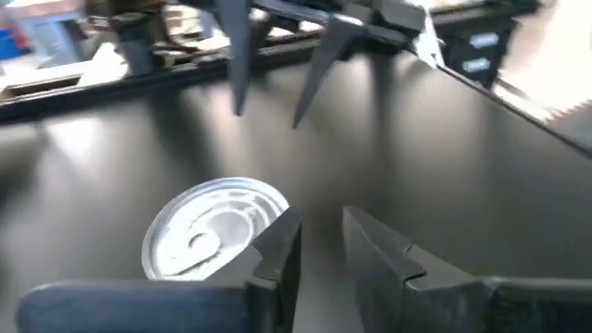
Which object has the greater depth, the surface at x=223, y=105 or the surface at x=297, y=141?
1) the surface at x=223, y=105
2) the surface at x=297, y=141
1) the surface at x=223, y=105
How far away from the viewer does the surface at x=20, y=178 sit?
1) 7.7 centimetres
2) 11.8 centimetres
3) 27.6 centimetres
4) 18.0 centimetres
3) 27.6 centimetres
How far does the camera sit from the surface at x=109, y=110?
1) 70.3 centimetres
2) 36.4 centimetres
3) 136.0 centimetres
2) 36.4 centimetres
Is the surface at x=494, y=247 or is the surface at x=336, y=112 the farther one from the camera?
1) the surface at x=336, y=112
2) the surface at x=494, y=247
1) the surface at x=336, y=112
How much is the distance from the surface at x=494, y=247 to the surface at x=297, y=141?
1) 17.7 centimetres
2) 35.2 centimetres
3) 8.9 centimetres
1) 17.7 centimetres
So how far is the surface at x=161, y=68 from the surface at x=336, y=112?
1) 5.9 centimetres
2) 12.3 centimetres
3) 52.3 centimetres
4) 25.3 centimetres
4) 25.3 centimetres
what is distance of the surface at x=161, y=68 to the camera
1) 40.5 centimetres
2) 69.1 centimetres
1) 40.5 centimetres
